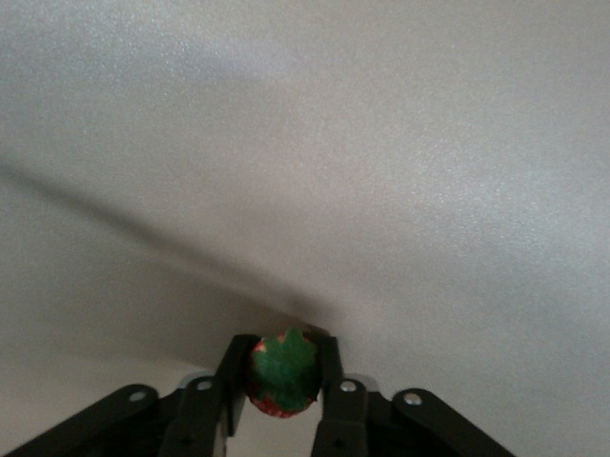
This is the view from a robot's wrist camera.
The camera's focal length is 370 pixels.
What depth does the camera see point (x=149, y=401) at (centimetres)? 11 cm or so.
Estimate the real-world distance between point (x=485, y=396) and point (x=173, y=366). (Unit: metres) Close to 0.14 m.
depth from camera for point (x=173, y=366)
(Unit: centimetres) Around 15 cm.
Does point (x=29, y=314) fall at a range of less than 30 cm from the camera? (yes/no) Yes
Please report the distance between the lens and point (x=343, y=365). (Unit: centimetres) Approximately 16 cm.
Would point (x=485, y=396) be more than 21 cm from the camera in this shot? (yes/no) No
